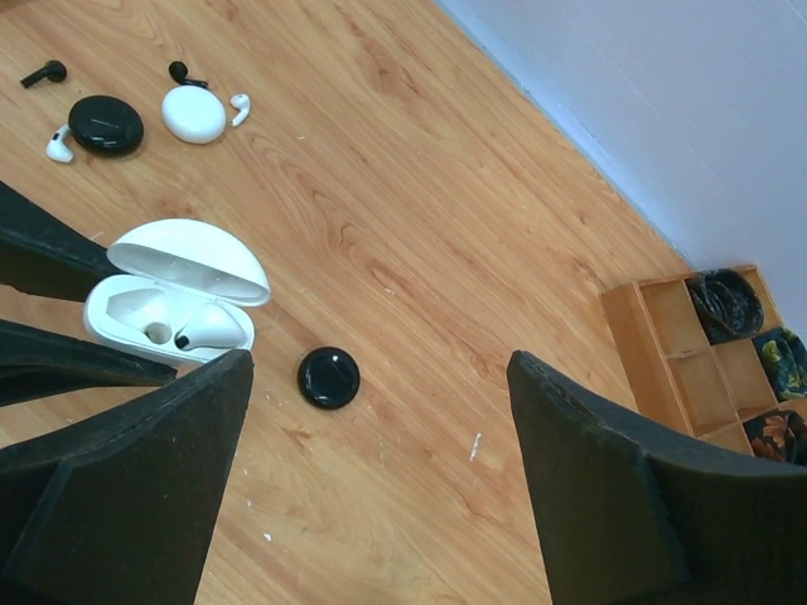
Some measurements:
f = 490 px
Q: Starting at the middle of the photo, does the path to the white charging case near (183, 264) head towards or away from the left border?
A: towards
Q: If each half of the frame held a separate inventory, which half's inventory, right or left, would be missing the earbud near (211, 327)?
A: right
Q: Do you disagree or agree: the gripper isn't to the right of the earbud near (211, 327) in the wrist camera image.
A: disagree
